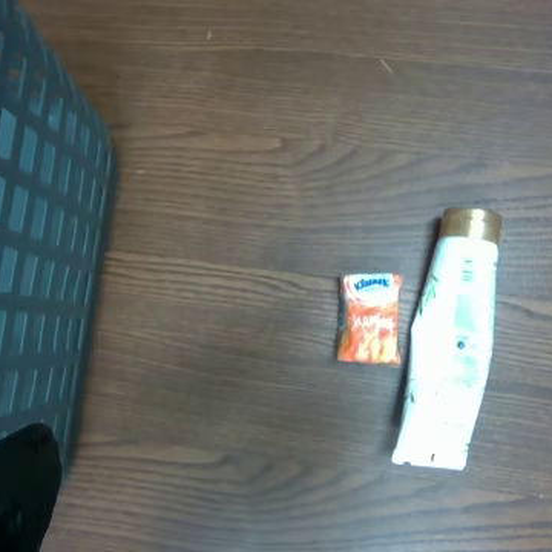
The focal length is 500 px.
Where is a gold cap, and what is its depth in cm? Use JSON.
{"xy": [471, 223], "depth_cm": 40.7}
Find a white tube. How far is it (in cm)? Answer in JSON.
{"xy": [451, 347], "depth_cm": 39.5}
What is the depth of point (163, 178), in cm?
46.1
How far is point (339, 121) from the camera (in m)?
0.460
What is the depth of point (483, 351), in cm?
39.4
